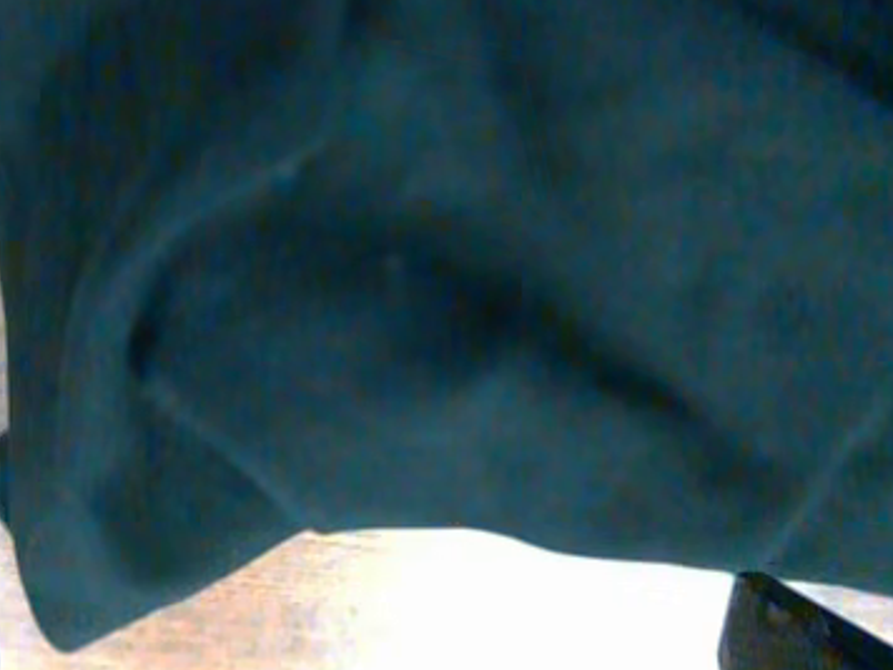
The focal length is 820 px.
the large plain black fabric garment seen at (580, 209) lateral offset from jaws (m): 0.04 right
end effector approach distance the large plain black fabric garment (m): 0.09
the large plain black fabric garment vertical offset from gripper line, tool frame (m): 0.02 up
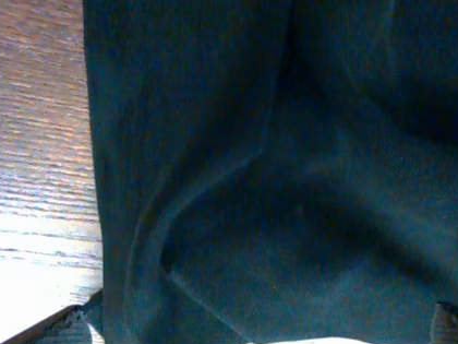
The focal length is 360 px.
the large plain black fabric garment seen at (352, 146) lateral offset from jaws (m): 0.03 right
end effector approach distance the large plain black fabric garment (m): 0.06
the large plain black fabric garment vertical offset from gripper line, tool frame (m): 0.03 up
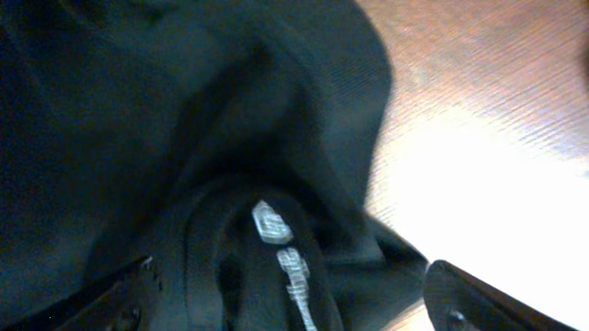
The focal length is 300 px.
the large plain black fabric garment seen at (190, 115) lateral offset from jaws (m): 0.05 left
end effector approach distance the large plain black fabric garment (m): 0.07
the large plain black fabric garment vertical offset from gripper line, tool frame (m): 0.03 up
